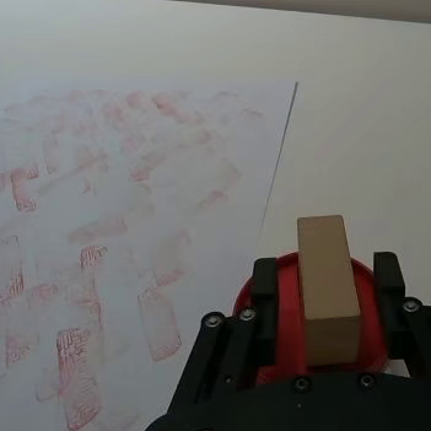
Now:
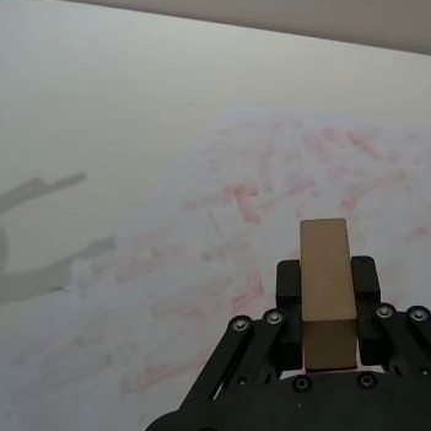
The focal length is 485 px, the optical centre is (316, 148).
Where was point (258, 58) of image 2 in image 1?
[65, 24]
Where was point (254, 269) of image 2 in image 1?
[20, 262]
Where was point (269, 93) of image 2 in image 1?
[71, 62]
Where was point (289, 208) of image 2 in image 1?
[72, 187]
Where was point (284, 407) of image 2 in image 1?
on the gripper
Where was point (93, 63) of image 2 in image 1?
out of view
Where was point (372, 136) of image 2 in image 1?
[180, 99]
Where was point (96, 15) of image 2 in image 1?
out of view
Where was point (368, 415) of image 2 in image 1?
on the gripper
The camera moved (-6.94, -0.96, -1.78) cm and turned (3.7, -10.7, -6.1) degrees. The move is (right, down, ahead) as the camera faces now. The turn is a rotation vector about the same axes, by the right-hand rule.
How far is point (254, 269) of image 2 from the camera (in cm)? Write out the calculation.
In image 1: (20, 262)
Lens distortion: too large to triangulate
Depth ≈ 26.8 cm
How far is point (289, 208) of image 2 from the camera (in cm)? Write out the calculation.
In image 1: (72, 187)
Lens distortion: small
Corrected for the turn = (72, 187) rotated by (-3.7, 10.7, 6.1) degrees = (172, 195)
Shift in x = 172 − 289 = -117 px
Pixels from centre = 172 − 316 = -144 px
Depth = (focal length × move right − pixels from centre × move ahead) / shift = (485 × (-6.94) − (-144) × (-1.78)) / (-117) = (-3365.9 − 256.32) / (-117) = -3622.22 / (-117) = 31.0 cm
